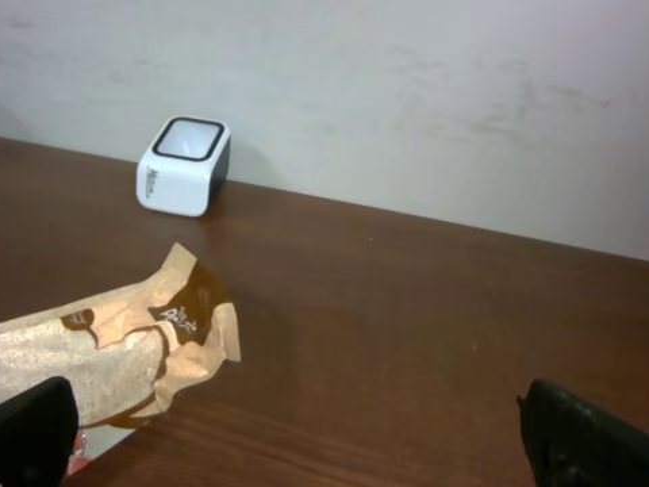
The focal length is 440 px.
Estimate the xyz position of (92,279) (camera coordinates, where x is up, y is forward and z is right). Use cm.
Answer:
(-3.3, 39.3, -21.6)

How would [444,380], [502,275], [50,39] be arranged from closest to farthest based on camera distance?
[444,380] → [502,275] → [50,39]

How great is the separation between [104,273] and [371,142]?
372mm

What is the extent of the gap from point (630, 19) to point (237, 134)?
0.482 metres

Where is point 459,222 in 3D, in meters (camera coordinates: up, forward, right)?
(0.030, 0.631, 0.188)

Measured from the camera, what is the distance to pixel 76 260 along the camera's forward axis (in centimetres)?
41.4

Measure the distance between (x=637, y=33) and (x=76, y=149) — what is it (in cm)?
75.6

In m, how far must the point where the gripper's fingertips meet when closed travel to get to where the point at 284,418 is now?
0.219

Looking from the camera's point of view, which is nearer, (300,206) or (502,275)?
(502,275)

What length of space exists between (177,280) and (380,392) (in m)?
0.192

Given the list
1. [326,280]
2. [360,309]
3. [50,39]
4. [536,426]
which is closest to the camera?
[536,426]

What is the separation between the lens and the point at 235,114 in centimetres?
60.3

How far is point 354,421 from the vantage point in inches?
11.96

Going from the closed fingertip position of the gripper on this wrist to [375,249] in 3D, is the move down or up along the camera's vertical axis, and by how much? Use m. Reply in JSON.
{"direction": "up", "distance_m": 0.027}

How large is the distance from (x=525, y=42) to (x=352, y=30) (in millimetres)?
201

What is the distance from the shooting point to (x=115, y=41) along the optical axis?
580mm

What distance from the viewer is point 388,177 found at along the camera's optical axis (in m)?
0.616

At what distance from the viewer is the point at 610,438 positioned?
72 millimetres

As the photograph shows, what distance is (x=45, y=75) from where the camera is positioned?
24.14 inches

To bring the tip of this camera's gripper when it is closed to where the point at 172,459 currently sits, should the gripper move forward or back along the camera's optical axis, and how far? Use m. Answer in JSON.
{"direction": "forward", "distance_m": 0.161}

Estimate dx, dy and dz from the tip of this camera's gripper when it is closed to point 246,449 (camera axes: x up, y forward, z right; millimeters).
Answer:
(-94, 176, -42)

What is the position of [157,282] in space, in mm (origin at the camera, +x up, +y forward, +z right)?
(-34, 383, -150)

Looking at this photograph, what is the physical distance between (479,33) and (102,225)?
489mm

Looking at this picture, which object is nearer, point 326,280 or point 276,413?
point 276,413

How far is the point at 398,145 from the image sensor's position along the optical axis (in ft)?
1.950

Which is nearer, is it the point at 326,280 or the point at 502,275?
the point at 326,280

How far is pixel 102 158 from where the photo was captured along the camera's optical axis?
2.106 ft
